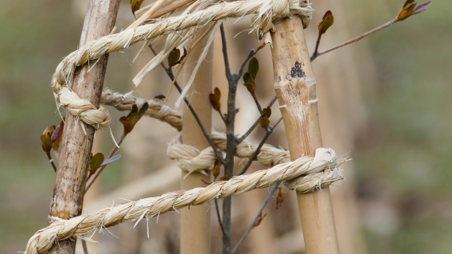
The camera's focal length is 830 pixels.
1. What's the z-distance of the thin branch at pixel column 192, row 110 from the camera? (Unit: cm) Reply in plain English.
It's about 55.1 cm away.
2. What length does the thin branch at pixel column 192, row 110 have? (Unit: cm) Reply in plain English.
Best guess, 9.1 cm.
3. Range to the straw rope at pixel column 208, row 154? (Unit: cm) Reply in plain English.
Depth: 58.0 cm.
